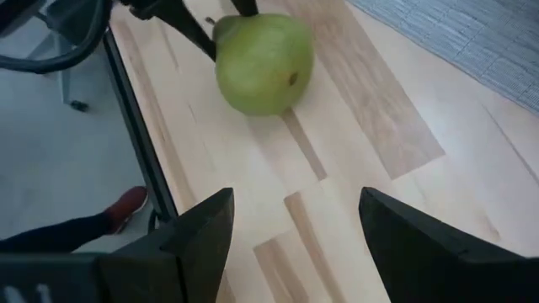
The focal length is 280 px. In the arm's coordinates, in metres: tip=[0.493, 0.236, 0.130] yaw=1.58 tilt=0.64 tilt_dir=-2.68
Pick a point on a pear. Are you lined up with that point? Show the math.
Pear: at (263, 62)
Going straight down, the gripper lands at: (330, 205)
Gap right in the image ~ -0.035 m
Gap up in the image ~ 0.097 m
Image right, in the arm's axes = (cos(yaw), sin(yaw)) = (cos(1.58), sin(1.58)) = (-0.009, 1.000)
Image up, in the arm's axes = (-sin(yaw), cos(yaw)) = (-1.000, -0.009)
Move = gap right * image right + gap up * image up = -0.035 * (-0.009, 1.000) + 0.097 * (-1.000, -0.009) = (-0.097, -0.036) m
Goal = tip + move = (0.493, 0.236) + (-0.097, -0.036) = (0.396, 0.200) m
Distance to move = sqrt((-0.097)**2 + (-0.036)**2) = 0.103 m
Lined up (within 0.02 m)? 0.103 >= 0.02, so no
